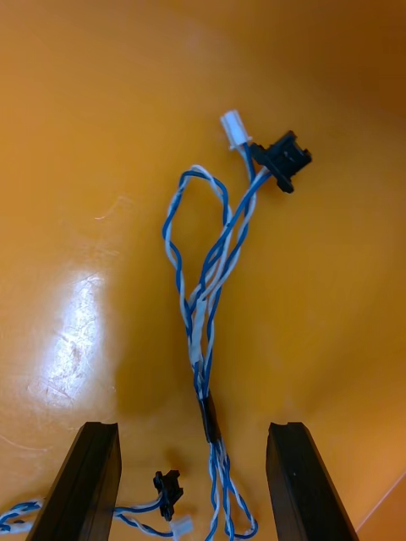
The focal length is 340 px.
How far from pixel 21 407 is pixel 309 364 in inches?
3.90

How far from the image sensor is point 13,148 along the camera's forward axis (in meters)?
0.090

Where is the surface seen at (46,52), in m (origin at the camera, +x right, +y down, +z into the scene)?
(-0.037, -0.055, 0.083)

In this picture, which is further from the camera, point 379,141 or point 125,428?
point 125,428

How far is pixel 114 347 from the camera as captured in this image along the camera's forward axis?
0.107m

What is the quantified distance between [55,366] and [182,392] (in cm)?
4.3

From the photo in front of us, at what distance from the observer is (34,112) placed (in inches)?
3.43

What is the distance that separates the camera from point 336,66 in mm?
82

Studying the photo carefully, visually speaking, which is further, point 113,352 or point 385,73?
point 113,352

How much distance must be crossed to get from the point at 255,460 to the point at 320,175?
0.325ft

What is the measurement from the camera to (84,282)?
0.330 feet

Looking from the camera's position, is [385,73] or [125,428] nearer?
[385,73]

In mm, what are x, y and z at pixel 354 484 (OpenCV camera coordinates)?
(58, 79, 121)

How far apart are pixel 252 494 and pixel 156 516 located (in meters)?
0.038

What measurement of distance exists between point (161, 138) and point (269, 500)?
0.132m

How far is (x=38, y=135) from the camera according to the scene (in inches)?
3.49

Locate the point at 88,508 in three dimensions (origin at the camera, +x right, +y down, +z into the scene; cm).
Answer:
(-2.4, 5.3, 7.3)

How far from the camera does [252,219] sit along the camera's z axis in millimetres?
94

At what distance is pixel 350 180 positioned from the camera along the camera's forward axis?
0.090 meters

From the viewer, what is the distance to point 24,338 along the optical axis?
0.107m

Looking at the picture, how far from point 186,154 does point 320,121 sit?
36 mm
